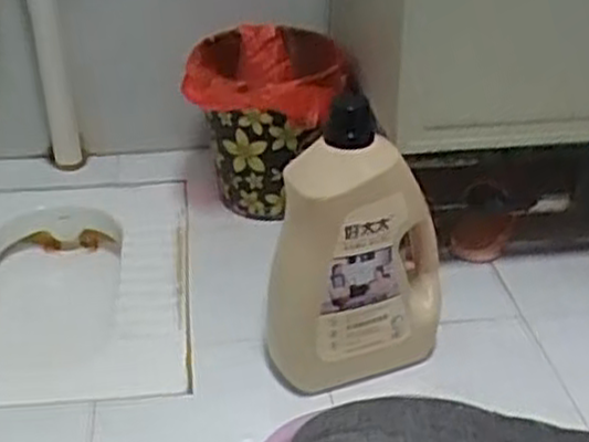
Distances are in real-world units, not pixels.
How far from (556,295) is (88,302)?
0.774 meters

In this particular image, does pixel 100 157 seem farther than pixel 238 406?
Yes

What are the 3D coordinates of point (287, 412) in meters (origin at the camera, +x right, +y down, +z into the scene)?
(-0.008, 0.239, 1.066)

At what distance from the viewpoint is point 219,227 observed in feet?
4.315

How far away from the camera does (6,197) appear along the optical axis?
4.798ft

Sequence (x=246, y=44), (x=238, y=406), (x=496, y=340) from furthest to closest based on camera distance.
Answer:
(x=246, y=44)
(x=496, y=340)
(x=238, y=406)

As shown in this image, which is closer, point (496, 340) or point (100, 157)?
point (496, 340)

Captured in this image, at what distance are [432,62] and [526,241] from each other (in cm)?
38.7

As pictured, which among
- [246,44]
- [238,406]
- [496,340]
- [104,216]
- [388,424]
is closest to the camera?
[388,424]

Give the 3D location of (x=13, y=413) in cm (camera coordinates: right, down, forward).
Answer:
(-34.8, 23.9, 105.4)

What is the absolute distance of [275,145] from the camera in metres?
1.314

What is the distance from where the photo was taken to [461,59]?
3.472ft

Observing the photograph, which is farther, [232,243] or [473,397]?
[232,243]

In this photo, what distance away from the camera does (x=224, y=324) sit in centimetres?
117.7

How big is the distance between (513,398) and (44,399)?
0.614m

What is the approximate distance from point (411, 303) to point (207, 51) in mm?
516

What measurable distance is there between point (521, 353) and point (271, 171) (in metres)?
0.467

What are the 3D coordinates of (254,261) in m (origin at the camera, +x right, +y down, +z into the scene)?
(-0.058, 0.058, 1.243)

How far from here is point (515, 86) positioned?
3.610 ft

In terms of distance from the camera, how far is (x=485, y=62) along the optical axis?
1071 mm

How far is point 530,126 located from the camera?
1143 mm

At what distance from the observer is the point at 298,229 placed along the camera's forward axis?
97.6 centimetres

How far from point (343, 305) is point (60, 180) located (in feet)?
2.326
